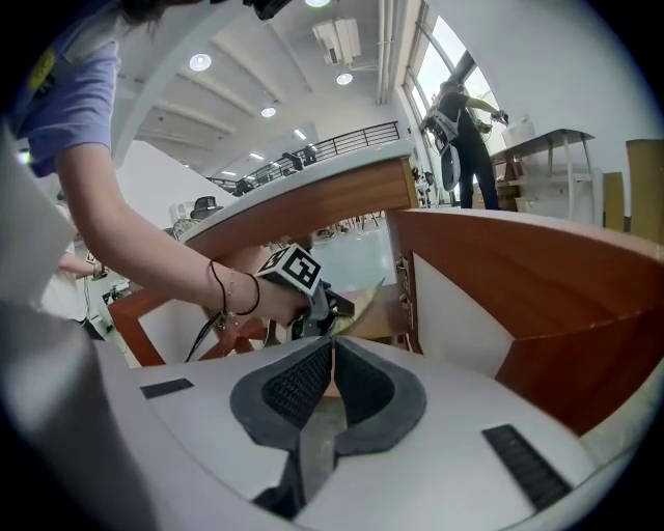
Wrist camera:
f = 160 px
> What's the difference between how far pixel (x=302, y=115) is and how far the packet at (x=366, y=302) is from the camera, in centimeters? Tell me briefly.
Close to 454 cm.
> Tell which is farther away: pixel (x=320, y=126) or pixel (x=275, y=197). Tell me briefly.
Pixel (x=320, y=126) is further.
> What is the true 3D distance from pixel (x=296, y=227) to the packet at (x=366, y=302), in centimeters? Tell me briefly.
Roughly 31 cm.
> What is the true 3D distance from pixel (x=439, y=248) to pixel (x=320, y=126), in centimeters? Tell me briefly.
Looks like 751 cm.
> Checking: how far is pixel (x=296, y=227) from my camera right now, in centimeters? Tell me briefly.
Roughly 27 cm from the viewpoint.
> What's the length of the vector from pixel (x=226, y=140) to pixel (x=302, y=115), in centimeters? Tell me briefly.
Roughly 354 cm.
